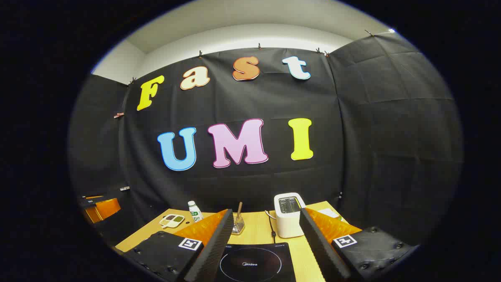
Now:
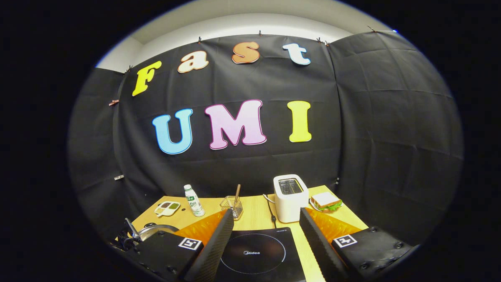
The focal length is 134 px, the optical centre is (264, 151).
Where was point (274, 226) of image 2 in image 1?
[273, 241]
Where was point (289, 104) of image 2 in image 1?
[290, 122]
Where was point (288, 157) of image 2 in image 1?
[290, 174]
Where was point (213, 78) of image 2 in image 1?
[214, 95]
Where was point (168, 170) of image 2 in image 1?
[173, 185]
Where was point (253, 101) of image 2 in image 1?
[254, 120]
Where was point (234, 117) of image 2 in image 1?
[236, 137]
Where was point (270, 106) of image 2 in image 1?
[271, 125]
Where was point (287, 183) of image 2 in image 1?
[287, 201]
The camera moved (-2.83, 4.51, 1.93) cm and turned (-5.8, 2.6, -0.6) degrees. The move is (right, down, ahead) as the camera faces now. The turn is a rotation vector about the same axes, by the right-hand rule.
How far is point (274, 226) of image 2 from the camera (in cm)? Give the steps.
In image 1: (273, 241)
Lens distortion: too large to triangulate
Depth by eye ≈ 48.9 cm
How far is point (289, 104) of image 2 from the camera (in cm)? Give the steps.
In image 1: (290, 122)
Lens distortion: too large to triangulate
Depth by eye ≈ 84.6 cm
